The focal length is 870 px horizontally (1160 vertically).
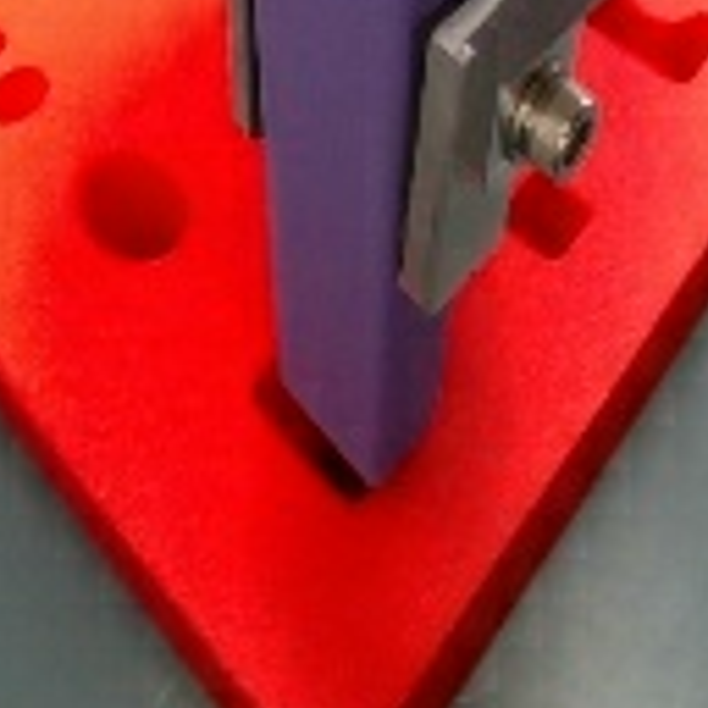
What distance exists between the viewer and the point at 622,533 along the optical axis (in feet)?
0.80

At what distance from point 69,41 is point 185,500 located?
0.13 meters

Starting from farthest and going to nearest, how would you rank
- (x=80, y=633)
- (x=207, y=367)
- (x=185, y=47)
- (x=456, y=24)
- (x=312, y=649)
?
1. (x=185, y=47)
2. (x=80, y=633)
3. (x=207, y=367)
4. (x=312, y=649)
5. (x=456, y=24)

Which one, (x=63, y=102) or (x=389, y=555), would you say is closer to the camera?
(x=389, y=555)

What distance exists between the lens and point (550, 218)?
0.787 feet

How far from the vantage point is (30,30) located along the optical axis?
26.8cm

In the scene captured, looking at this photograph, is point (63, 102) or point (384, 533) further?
point (63, 102)

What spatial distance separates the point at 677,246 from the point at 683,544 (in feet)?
0.21

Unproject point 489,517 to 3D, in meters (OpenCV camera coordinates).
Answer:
(0.029, 0.027, 0.192)

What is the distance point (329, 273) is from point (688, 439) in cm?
14.8

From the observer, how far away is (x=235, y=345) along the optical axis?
214 mm

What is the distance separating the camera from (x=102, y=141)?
246 mm

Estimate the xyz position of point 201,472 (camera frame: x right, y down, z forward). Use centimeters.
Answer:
(-3.5, 2.1, 19.8)

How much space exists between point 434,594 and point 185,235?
99mm

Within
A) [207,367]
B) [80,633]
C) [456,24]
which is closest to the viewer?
[456,24]

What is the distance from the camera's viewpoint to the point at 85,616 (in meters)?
0.24

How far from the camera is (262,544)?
0.19 m

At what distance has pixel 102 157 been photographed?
244 mm

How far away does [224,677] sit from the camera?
0.19 meters

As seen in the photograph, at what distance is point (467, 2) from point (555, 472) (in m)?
0.11

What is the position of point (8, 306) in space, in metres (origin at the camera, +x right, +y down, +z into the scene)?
(-0.090, -0.009, 0.220)

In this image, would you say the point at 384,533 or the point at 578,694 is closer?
the point at 384,533

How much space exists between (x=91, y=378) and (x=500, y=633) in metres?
0.12
